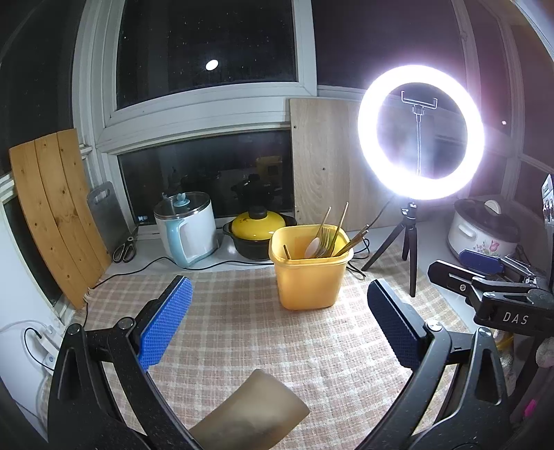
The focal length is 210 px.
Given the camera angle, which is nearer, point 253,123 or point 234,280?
point 234,280

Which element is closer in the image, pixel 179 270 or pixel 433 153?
pixel 179 270

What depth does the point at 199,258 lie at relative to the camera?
21.82 inches

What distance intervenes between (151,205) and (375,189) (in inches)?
30.86

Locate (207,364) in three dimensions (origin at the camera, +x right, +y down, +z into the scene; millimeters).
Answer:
(-122, 253, 293)

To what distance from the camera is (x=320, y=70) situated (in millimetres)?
542

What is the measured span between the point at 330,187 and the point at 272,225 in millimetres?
215

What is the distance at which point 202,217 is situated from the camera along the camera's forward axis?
0.533 metres

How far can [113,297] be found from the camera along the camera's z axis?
406mm

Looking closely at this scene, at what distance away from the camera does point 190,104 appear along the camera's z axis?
504mm

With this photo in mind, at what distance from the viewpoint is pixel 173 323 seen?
0.086 m

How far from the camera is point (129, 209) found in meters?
0.661

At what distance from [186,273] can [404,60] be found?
1027 mm

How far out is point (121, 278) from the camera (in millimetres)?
473

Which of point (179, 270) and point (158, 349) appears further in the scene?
point (179, 270)

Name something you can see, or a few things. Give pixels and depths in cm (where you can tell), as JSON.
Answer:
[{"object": "yellow-lidded pot", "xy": [258, 228], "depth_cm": 53.1}, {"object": "lit ring light", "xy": [419, 132]}, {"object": "utensils", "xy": [327, 247], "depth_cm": 41.6}, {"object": "checked mat", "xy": [263, 332], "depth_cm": 36.0}, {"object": "white kettle", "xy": [187, 228], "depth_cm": 50.2}, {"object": "yellow bin", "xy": [311, 270], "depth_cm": 34.2}]

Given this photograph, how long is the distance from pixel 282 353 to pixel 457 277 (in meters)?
0.307

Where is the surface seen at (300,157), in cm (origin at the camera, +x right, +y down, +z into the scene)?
(6.3, -17.2, 57.7)
